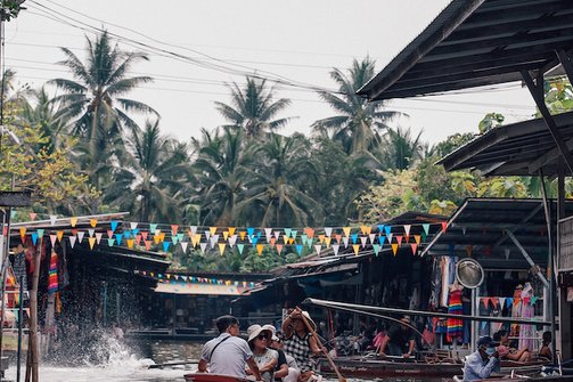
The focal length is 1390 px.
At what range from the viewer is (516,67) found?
67.9 feet

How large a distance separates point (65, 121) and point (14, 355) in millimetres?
27365

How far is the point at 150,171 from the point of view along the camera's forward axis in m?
68.4

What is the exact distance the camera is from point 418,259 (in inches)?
1662

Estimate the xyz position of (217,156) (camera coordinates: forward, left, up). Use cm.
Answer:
(6861, 343, 169)

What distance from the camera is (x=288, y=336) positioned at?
87.2ft

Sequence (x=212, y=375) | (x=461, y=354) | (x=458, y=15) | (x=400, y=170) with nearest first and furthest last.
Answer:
1. (x=458, y=15)
2. (x=212, y=375)
3. (x=461, y=354)
4. (x=400, y=170)

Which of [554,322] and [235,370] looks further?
[554,322]

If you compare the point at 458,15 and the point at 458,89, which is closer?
the point at 458,15

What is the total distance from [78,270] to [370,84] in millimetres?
27009

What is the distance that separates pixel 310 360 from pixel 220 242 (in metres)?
13.6

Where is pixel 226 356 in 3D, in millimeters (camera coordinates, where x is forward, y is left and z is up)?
(21465, 930, -2542)

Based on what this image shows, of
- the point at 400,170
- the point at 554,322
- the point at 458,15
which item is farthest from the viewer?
the point at 400,170

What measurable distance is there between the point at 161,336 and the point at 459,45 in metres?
49.1

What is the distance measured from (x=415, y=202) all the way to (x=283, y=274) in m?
6.30

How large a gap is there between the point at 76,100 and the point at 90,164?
176 inches

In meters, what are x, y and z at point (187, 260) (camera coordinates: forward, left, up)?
(76.60, 5.45, -3.82)

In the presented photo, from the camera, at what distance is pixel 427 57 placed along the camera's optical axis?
726 inches

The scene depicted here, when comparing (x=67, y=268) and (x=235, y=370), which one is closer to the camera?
(x=235, y=370)

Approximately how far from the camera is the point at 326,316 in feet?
161

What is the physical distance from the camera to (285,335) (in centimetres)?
2650

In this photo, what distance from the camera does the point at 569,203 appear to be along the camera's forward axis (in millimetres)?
31162

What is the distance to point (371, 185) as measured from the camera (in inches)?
2642
